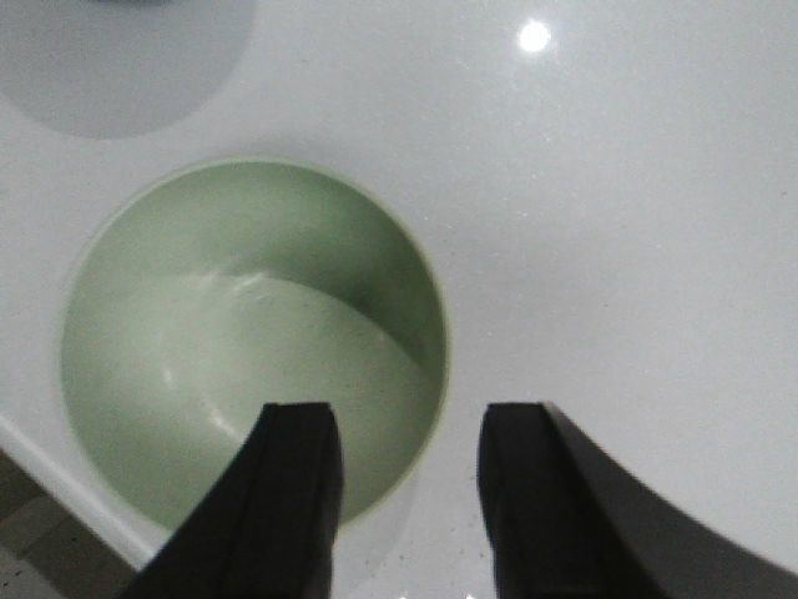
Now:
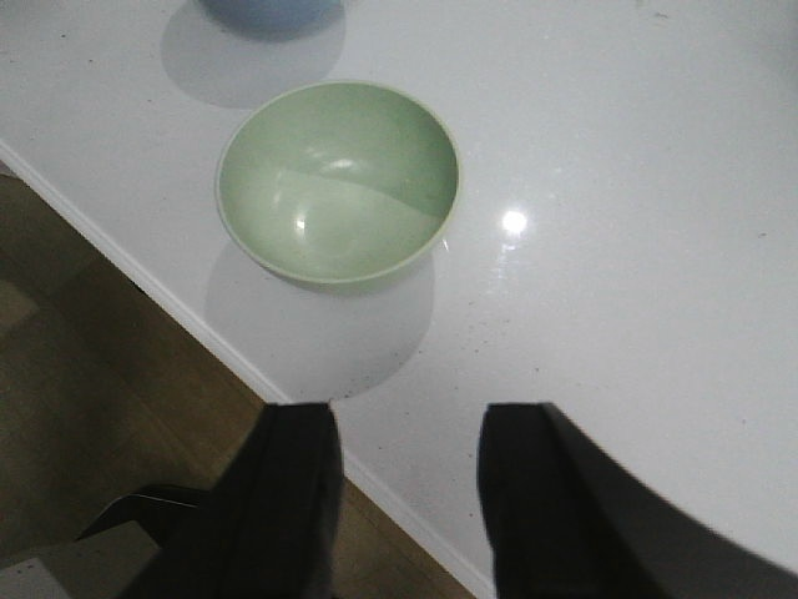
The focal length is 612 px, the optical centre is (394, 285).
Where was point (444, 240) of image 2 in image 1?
hidden
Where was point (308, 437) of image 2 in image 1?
on the gripper
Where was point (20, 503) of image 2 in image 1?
hidden
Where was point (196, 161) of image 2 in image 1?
[57, 234]
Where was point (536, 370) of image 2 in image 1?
hidden
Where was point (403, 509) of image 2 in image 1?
out of view
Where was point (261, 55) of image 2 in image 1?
[135, 30]
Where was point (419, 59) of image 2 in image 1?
[384, 23]
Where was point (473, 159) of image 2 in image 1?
[471, 211]
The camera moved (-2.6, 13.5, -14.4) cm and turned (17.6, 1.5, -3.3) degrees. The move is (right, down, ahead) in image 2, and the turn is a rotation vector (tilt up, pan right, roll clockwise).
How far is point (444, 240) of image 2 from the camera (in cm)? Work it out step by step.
Same point in image 1: hidden, so can't triangulate
Estimated depth ≈ 38.1 cm
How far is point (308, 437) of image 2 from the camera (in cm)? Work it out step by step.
Same point in image 1: it moves with the camera, so can't triangulate
Estimated depth ≈ 9.9 cm
